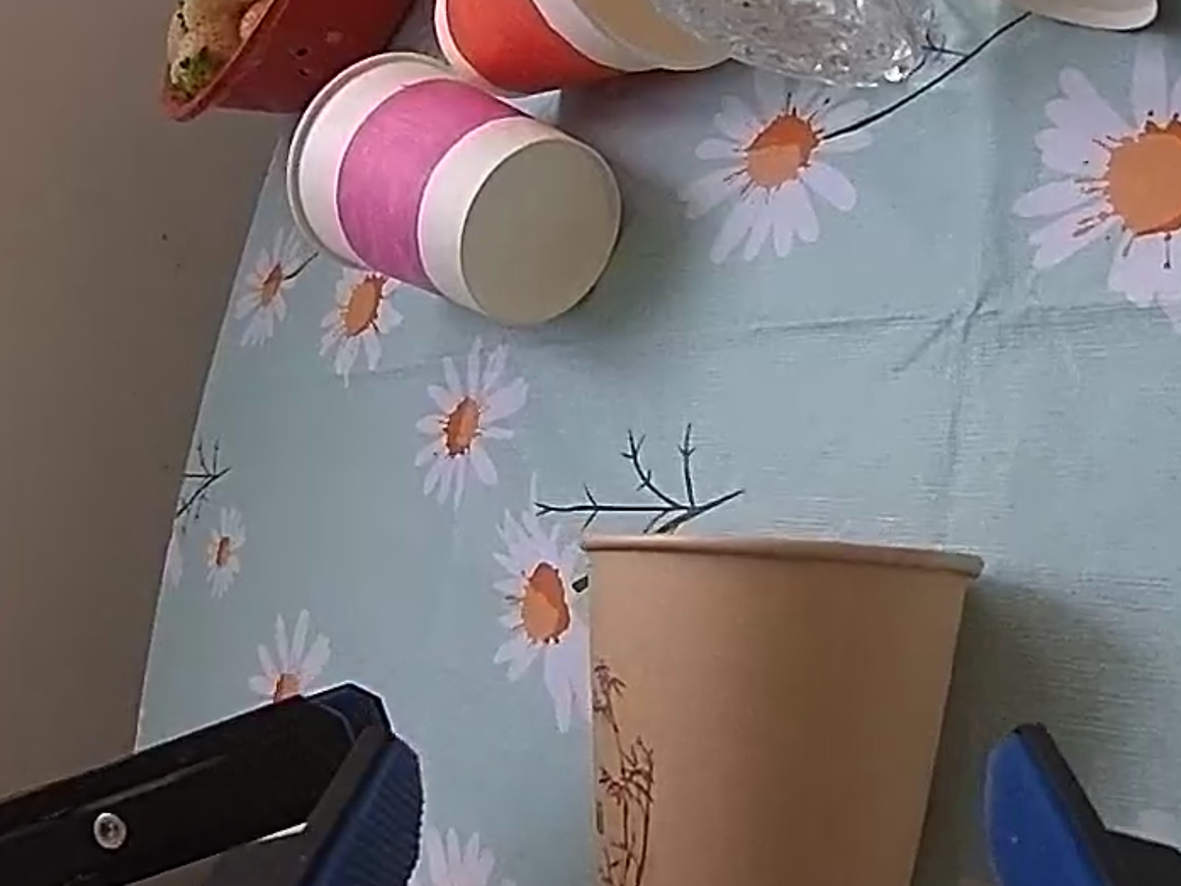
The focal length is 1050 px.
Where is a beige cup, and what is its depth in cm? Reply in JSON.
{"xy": [769, 683], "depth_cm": 14.9}
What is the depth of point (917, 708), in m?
0.159
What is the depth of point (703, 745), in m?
0.153
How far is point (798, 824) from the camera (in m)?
0.151
